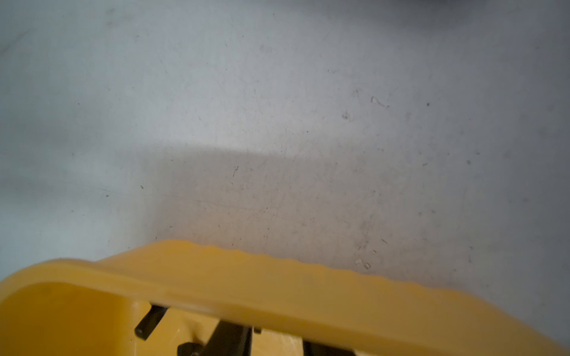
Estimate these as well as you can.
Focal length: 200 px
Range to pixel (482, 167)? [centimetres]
I'd estimate 10.2 cm.
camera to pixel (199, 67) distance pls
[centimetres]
12.4 cm or so.
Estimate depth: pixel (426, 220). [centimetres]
It's 10.7 cm away.
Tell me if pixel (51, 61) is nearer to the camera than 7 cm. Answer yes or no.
No.
